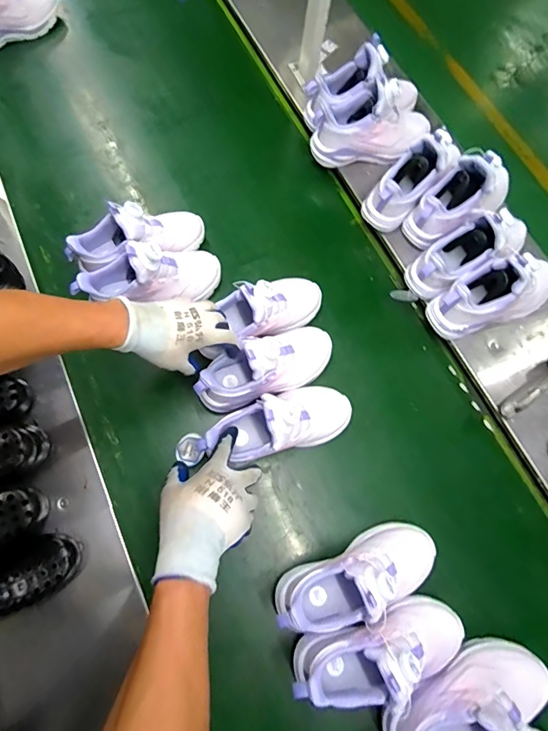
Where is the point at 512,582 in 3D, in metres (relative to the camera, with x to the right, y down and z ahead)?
(0.336, 0.307, 0.626)

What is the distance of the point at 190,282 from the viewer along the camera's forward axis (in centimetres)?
66.3

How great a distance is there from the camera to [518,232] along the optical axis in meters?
0.706

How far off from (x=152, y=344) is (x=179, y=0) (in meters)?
0.898

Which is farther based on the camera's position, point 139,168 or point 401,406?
point 139,168

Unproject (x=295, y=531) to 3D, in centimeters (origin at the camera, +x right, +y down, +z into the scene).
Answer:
(2.9, 23.9, 61.6)

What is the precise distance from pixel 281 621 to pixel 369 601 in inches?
4.45

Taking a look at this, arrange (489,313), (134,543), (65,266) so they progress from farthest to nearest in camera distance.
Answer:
(65,266), (489,313), (134,543)

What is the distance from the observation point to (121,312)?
0.446 meters

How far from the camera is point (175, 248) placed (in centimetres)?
67.6

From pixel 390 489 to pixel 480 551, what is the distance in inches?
5.95

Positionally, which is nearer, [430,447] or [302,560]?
[302,560]

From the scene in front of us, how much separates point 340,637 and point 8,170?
94.5cm

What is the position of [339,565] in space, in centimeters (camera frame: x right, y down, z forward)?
(7.8, 24.5, 52.8)

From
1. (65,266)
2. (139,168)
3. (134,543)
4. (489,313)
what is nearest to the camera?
(134,543)

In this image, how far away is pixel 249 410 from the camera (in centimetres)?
57.6

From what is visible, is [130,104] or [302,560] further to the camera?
[130,104]

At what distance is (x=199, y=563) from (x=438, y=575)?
1.304 ft

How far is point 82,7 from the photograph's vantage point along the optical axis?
886 millimetres

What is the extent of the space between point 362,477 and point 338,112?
2.028ft

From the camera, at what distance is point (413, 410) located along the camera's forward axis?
2.219 feet

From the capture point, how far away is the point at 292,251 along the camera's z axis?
2.498ft

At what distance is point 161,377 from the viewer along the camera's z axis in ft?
2.173
